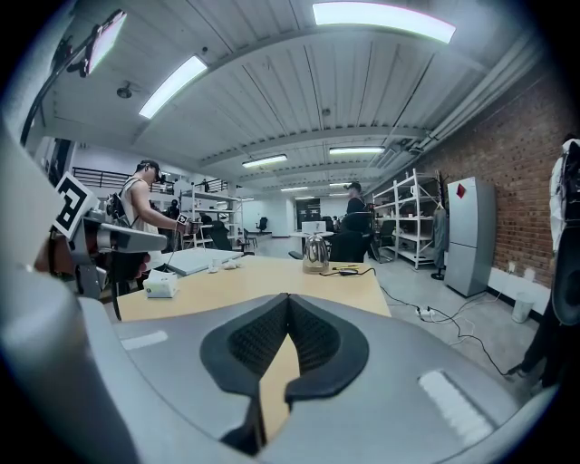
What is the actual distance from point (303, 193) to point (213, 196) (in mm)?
3106

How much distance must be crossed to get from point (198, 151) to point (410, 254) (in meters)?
5.60

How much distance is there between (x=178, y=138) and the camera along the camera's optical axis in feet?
6.70

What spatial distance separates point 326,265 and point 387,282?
6.355ft

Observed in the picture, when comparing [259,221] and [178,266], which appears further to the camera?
[259,221]

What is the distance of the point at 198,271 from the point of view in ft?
2.68

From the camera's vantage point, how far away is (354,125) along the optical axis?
216.4cm

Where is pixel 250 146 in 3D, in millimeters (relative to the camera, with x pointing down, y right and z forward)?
(-1862, -918, 2819)

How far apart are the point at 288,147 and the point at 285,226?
277.1 centimetres

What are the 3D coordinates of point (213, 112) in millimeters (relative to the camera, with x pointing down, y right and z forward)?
(-1863, -1254, 1662)

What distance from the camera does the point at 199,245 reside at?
3.09 meters

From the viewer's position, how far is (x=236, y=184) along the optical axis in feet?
15.36

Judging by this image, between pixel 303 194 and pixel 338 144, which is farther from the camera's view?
pixel 303 194

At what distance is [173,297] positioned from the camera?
1.430ft

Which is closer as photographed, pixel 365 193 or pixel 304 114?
pixel 304 114

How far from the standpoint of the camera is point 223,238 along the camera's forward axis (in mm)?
2292

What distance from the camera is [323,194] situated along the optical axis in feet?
16.04

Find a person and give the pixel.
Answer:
(140,213)
